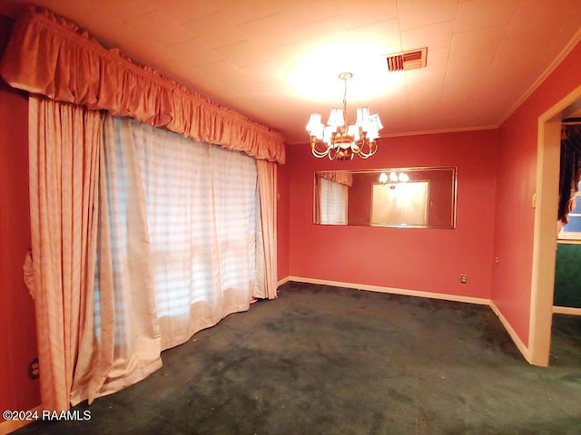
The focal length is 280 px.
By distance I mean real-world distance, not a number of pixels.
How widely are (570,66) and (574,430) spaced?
2.36 meters

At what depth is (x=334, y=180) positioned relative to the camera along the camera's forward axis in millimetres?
4723

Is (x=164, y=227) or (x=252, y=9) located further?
(x=164, y=227)

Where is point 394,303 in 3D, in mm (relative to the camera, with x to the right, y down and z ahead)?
(1463, 1207, 3904)

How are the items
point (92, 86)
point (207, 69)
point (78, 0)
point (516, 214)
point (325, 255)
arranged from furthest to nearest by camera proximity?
point (325, 255), point (516, 214), point (207, 69), point (92, 86), point (78, 0)

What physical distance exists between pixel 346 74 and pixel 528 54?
128cm

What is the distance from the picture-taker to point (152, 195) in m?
2.53

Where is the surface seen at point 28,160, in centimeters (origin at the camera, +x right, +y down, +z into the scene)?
(-160, -35, 169)

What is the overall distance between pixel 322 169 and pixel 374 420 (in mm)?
3656

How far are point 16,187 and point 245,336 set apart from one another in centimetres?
223

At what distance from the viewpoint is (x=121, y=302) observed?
212 cm

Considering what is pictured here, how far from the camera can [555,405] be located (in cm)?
192

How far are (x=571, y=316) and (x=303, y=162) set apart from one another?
4217 mm

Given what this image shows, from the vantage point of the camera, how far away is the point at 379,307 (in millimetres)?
3738

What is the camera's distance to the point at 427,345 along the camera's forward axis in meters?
2.75

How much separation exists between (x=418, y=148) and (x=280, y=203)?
2.30 metres

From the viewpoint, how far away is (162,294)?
263cm

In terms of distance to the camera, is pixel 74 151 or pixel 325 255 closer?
pixel 74 151

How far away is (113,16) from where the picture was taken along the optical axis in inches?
65.4

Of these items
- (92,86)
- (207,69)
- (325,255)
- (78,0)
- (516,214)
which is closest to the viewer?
(78,0)

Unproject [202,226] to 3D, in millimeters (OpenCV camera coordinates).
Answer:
(-978, 96, 3096)

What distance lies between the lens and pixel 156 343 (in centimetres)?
237
